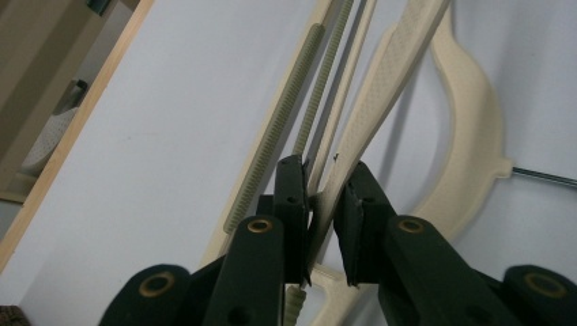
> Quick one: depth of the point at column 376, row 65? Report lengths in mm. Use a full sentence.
Seen from the camera, the point at column 376, row 65 lies at a depth of 179 mm.
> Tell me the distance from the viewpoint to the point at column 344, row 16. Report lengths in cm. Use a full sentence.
Measured from the camera, the point at column 344, row 16 is 20.3 cm away.
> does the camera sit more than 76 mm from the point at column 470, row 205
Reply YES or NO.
YES
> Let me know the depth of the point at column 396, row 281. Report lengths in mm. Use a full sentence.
The point at column 396, row 281 lies at roughly 69 mm from the camera.
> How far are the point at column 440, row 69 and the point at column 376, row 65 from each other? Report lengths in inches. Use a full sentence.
The vector from the point at column 440, row 69 to the point at column 376, row 65 has a length of 1.4 in.
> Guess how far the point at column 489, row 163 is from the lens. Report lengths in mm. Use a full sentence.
The point at column 489, row 163 lies at roughly 131 mm from the camera.
